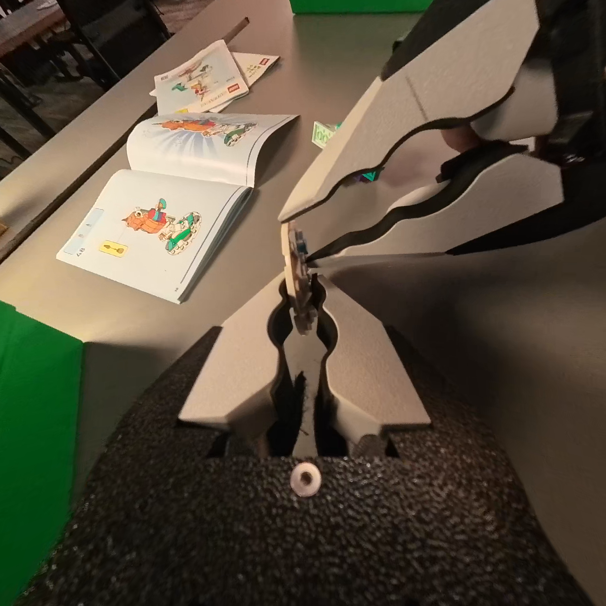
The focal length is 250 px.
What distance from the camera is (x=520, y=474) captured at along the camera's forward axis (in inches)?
4.51

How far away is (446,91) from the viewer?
0.083 m

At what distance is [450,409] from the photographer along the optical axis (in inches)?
2.63

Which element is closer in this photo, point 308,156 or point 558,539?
point 558,539

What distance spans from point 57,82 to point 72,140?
14.696 feet

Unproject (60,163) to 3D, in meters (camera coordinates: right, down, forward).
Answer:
(-0.339, -0.194, 0.355)

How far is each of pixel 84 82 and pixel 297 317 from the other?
450.9 centimetres

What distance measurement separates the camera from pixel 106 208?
0.873ft

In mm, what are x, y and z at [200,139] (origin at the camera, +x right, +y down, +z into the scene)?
(-104, -165, 257)

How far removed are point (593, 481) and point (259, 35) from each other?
2.042 ft

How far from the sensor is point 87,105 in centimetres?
253.4

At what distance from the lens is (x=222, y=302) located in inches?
7.56

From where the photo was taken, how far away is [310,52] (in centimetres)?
34.5

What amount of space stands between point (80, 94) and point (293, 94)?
391.8cm

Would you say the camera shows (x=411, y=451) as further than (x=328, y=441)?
No

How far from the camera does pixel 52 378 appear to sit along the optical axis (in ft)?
0.545

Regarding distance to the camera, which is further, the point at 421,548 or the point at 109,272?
the point at 109,272
